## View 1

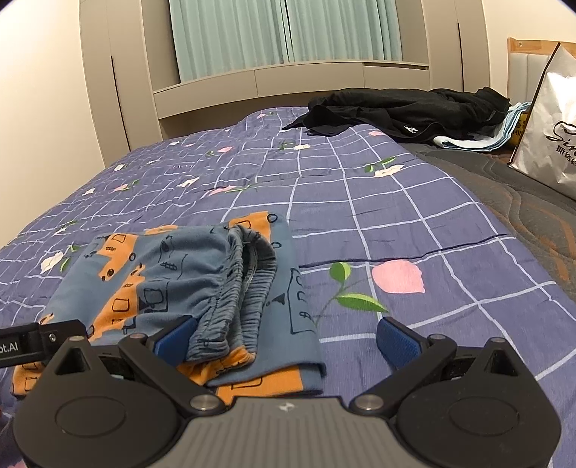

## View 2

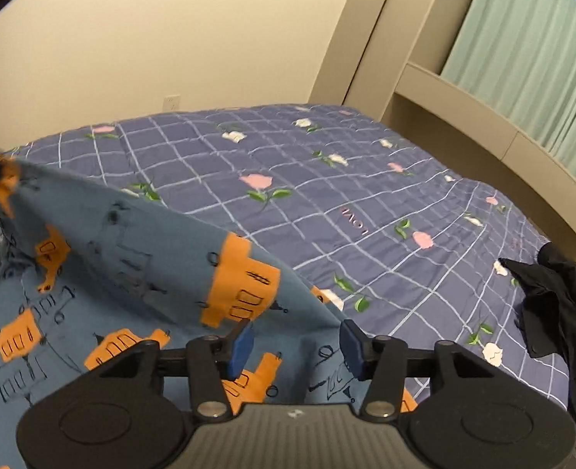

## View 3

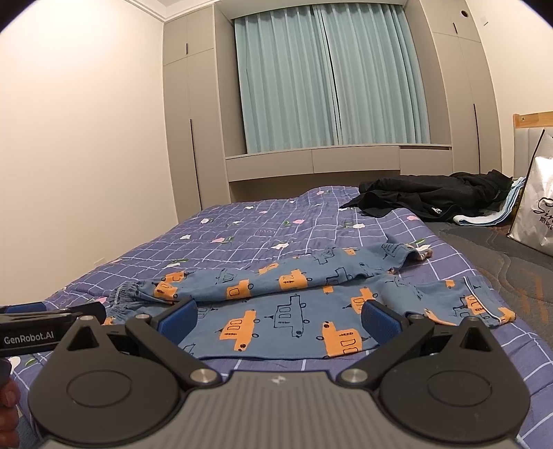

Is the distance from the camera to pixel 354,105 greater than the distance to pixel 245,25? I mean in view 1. no
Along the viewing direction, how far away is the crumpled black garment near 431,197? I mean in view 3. about 87.1 cm
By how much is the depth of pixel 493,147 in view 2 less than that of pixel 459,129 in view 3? 43.1 cm
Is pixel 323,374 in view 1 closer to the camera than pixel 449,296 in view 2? yes
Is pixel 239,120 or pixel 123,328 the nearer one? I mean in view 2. pixel 123,328
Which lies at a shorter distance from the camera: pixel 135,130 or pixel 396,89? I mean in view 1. pixel 396,89
